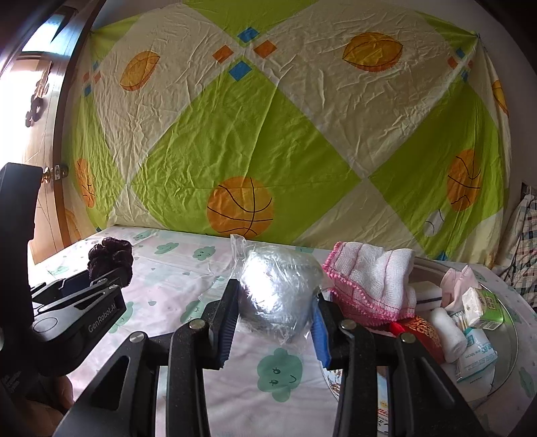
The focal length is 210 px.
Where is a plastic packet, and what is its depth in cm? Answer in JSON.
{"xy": [280, 279], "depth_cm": 10.4}
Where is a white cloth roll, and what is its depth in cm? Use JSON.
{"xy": [428, 293], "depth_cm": 20.5}
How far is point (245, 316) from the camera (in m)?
0.106
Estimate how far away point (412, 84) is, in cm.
27.6
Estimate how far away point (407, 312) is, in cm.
17.5
